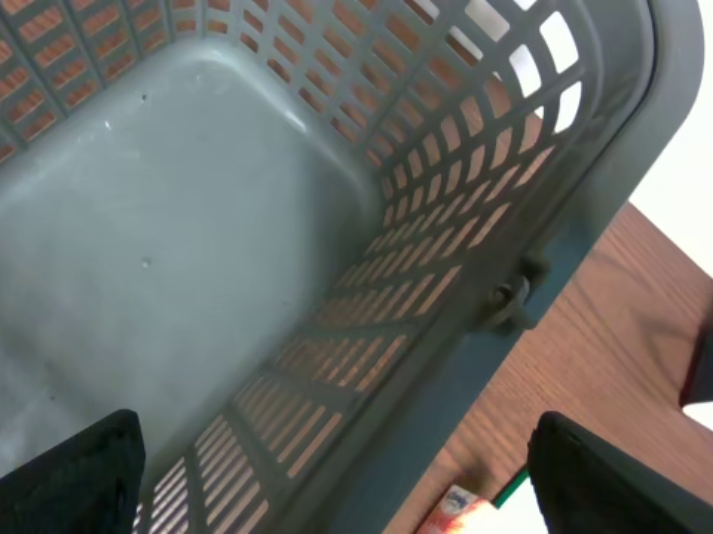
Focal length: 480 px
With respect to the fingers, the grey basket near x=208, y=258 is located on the left.
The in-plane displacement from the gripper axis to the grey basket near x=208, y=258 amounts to 10 centimetres to the left and 9 centimetres down.
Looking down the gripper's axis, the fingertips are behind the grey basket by 27 centimetres.
